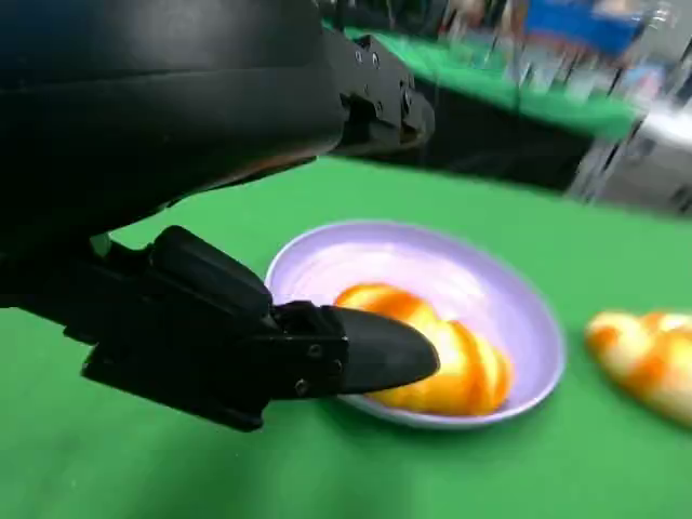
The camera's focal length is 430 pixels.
Query: Give the depth of the spot at pixel (636, 279) relative to the camera. (Unit: inches) Digits only.
Result: 16.8
Query: I'd like to know which is nearer the camera: the spot at pixel (384, 239) or the spot at pixel (149, 425).
Result: spot at pixel (149, 425)
Query: What is the distance between the spot at pixel (384, 239) and the spot at pixel (149, 425), measured point to point, in inches? Digits only.
Result: 8.8
Query: Please report the distance between the lens and the spot at pixel (561, 425). (Unit: inches) Digits only.
Result: 9.8
Query: If you measured straight from the spot at pixel (489, 384) to the spot at pixel (647, 91) with a ruler, what would you get, in inches? Digits only.
Result: 71.5
Query: At what distance from the camera does the spot at pixel (489, 384) appear, in inches? Digits only.
Result: 8.5
Query: How far does the spot at pixel (613, 389) lie from the point of view of this shot, in inches? Digits only.
Result: 11.1
